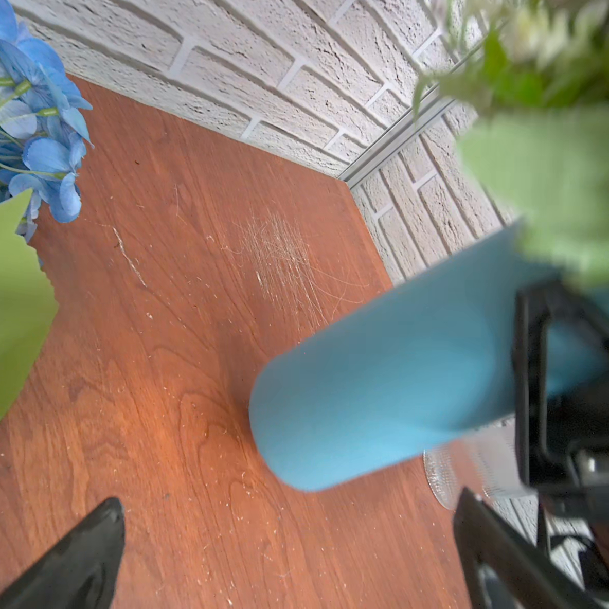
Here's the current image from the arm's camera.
Someone behind the camera has a finger on the blue vase at (383, 386). Should I tell them to slide it right or left to reach the blue hydrangea at (10, 108)?
left
Suppose someone rolled the blue vase at (383, 386) directly at the blue hydrangea at (10, 108). Would it head toward the left or right of the photo?
left
With y pointing up, when moving the mouse from the blue vase at (383, 386) to the blue hydrangea at (10, 108), is the vertical offset positive or negative?
positive
In a y-up frame laid over the photo, is the y component of the offset vector from the blue vase at (383, 386) toward the blue hydrangea at (10, 108) positive or negative?
positive
